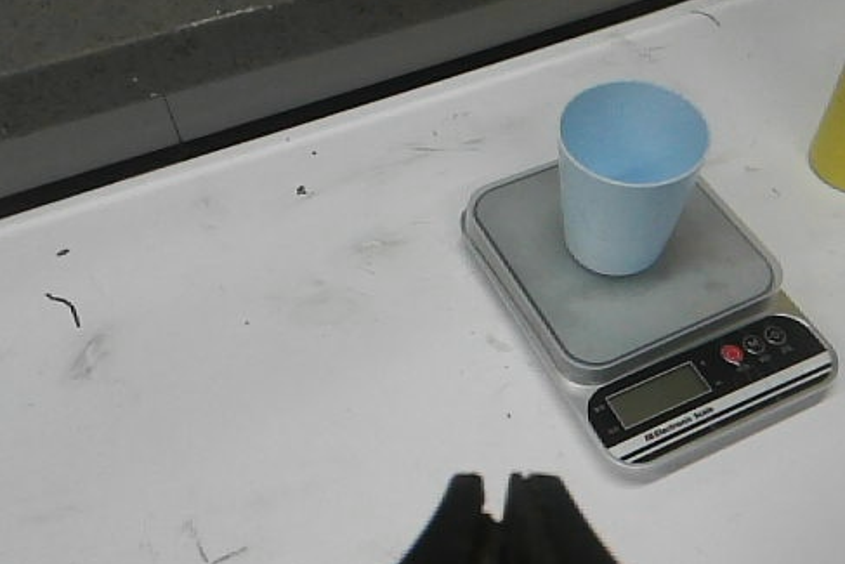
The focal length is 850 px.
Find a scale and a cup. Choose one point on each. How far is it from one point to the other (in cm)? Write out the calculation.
Scale: pixel (677, 358), depth ≈ 45.7 cm
Cup: pixel (635, 141), depth ≈ 45.9 cm
Gap across the image ≈ 11.9 cm
Depth gap = 45.9 - 45.7 = 0.2 cm
Total distance = √(gap across the image² + depth gap²) = √(11.9² + 0.2²) = 11.9 cm
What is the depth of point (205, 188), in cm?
55.3
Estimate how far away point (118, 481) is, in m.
0.433
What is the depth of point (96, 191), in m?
0.549
